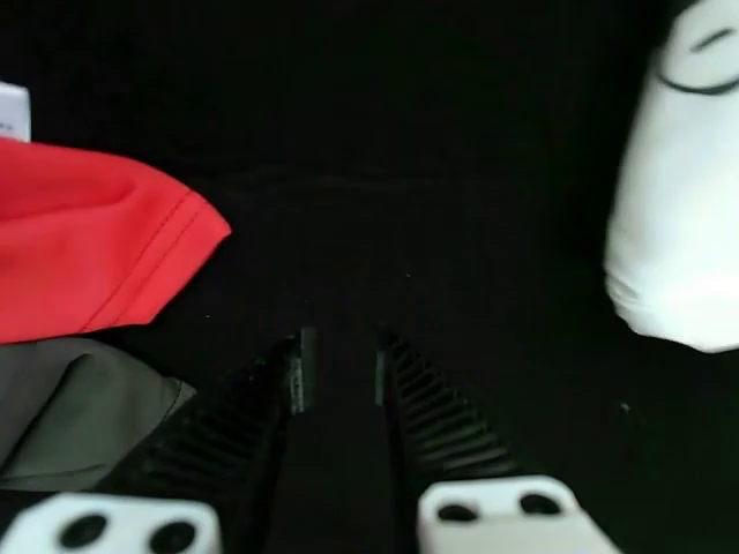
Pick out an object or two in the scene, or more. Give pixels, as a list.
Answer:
- white shirt [681,232]
- red shirt [81,241]

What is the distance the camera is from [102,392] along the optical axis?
0.698ft

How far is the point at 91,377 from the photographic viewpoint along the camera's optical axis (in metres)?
0.212

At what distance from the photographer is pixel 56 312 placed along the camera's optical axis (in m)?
0.202

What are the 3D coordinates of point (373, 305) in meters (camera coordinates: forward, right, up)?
(0.214, 0.002, -0.015)

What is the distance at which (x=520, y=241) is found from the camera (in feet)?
0.673

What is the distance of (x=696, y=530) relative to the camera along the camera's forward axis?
0.754ft

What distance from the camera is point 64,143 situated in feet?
0.663

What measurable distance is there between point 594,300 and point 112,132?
199 mm

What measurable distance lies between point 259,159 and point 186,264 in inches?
1.99

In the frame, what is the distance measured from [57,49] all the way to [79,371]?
12.4cm

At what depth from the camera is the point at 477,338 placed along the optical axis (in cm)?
21.6

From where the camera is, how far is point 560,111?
19.2 cm

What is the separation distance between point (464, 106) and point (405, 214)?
0.148 feet

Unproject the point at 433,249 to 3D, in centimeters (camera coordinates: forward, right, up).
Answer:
(20.7, 2.6, 0.8)
